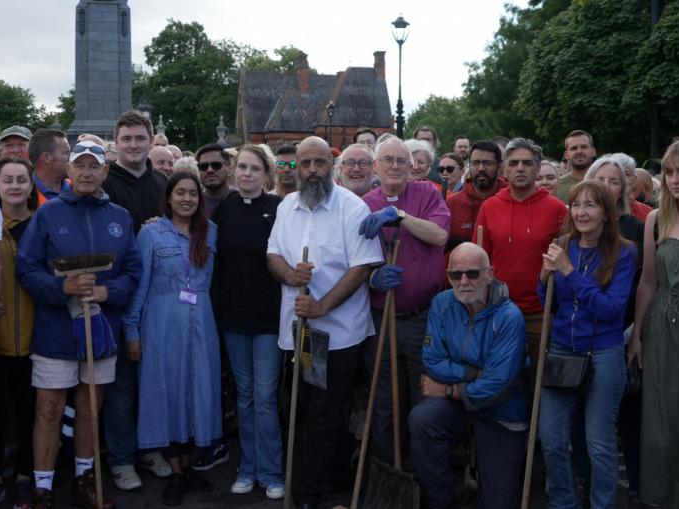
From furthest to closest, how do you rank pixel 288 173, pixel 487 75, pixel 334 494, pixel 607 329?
pixel 487 75 → pixel 288 173 → pixel 334 494 → pixel 607 329

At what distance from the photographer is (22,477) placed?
571 centimetres

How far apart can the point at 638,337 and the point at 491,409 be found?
0.93 metres

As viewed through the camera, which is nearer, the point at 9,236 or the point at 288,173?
the point at 9,236

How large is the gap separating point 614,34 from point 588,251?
23.2m

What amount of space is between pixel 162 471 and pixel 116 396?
0.67m

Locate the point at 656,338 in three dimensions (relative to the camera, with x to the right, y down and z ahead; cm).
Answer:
(174, 46, 487)

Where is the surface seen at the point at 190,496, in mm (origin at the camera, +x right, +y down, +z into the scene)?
(-987, 1602, 5842)

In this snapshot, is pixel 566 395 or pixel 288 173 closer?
pixel 566 395

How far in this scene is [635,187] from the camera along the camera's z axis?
748 centimetres

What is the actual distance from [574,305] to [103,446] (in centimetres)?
346

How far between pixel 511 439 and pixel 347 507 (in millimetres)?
1127

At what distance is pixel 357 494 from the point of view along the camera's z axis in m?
5.37

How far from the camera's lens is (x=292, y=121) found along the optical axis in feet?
213

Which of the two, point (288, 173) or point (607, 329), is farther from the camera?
point (288, 173)

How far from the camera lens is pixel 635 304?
16.9 ft

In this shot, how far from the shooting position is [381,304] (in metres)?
5.68

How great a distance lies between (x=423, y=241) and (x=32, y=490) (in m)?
2.98

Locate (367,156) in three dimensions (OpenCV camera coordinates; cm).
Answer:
(20, -69, 619)

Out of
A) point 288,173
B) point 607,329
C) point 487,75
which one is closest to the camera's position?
point 607,329

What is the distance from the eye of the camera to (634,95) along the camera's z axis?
973 inches

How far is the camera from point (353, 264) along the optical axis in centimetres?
546

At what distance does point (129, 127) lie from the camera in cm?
666
